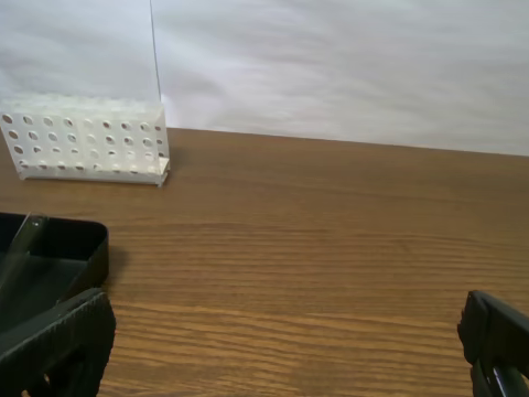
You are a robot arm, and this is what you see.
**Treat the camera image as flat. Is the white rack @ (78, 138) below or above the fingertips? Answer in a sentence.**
The white rack @ (78, 138) appears above the fingertips in the camera image.

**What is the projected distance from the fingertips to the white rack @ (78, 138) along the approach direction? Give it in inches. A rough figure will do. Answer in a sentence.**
I'd say 12 inches.

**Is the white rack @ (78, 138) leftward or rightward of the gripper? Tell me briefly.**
Easy: left.

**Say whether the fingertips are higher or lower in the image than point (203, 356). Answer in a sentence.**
In the image, the fingertips appear higher than point (203, 356).

